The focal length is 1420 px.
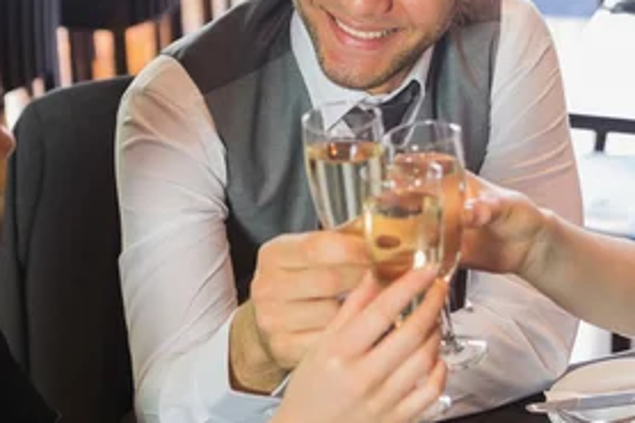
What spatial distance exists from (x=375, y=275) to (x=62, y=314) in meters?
0.59

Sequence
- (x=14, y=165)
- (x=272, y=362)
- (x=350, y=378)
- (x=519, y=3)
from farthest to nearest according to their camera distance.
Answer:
(x=519, y=3) → (x=14, y=165) → (x=272, y=362) → (x=350, y=378)

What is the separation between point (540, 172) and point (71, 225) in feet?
2.08

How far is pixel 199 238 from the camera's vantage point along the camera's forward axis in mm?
1657

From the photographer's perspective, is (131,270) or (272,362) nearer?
(272,362)

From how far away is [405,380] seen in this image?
1.09 m

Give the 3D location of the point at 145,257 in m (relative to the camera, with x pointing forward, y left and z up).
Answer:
(1.64, 0.19, -0.05)

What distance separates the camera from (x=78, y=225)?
65.4 inches

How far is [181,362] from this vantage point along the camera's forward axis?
1548mm

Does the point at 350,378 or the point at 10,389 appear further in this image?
the point at 10,389

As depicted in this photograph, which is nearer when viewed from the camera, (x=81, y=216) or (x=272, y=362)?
(x=272, y=362)

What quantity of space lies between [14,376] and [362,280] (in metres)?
0.43

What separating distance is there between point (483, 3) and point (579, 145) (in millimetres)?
2335

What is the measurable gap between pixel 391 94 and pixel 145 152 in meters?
0.34

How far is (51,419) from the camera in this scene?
1.48 m

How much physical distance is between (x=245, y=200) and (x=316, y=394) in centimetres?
68

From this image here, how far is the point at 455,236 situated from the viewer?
1212 millimetres

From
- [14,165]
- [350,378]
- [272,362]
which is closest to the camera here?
[350,378]

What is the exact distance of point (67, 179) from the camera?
5.43ft

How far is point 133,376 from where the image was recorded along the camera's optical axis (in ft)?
5.55

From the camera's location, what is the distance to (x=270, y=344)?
1.31 metres

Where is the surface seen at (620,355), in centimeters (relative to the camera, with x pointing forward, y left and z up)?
(154, -33, -16)

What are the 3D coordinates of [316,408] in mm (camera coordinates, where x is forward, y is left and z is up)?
(1084, 0, -148)
